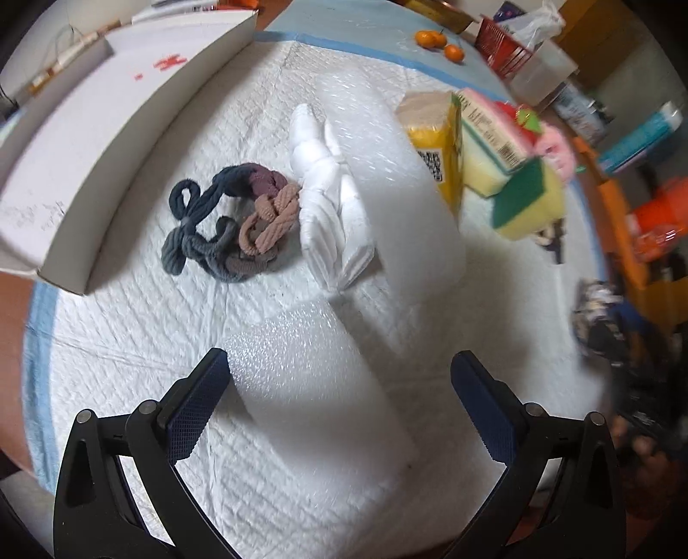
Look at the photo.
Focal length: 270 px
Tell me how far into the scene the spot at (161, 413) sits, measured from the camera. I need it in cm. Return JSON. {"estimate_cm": 6.1}
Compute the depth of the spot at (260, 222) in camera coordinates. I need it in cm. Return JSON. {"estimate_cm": 11.6}
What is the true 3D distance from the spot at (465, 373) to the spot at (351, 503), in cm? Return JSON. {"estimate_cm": 9.6}
